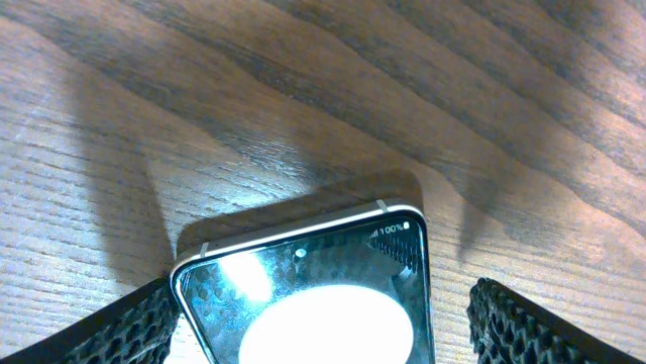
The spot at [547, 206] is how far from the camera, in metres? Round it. 0.11 m
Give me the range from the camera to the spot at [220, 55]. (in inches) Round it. 3 in
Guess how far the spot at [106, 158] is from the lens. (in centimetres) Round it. 8 cm
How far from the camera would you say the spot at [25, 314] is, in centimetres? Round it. 9 cm
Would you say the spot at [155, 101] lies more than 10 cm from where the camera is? Nope
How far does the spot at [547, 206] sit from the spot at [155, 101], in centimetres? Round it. 12 cm
